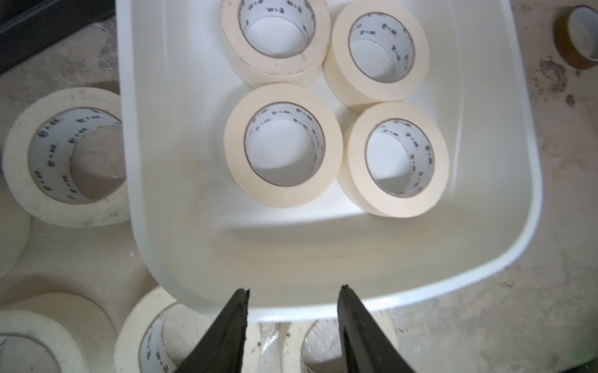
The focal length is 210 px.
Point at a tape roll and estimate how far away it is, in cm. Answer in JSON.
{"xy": [277, 106], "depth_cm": 21.4}
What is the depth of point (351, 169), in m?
0.211
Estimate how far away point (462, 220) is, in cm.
21.8
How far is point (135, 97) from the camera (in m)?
0.139
